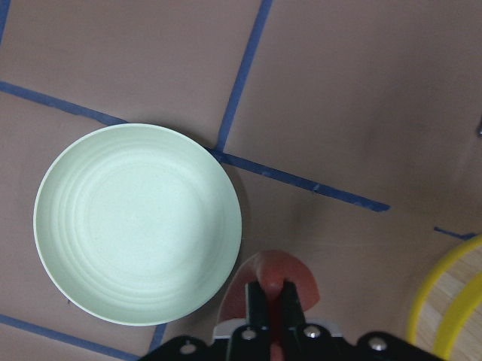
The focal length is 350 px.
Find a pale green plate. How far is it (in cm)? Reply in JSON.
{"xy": [138, 214], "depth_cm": 37.6}
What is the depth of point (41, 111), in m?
0.370
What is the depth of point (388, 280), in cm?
38.9
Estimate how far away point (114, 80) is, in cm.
36.6
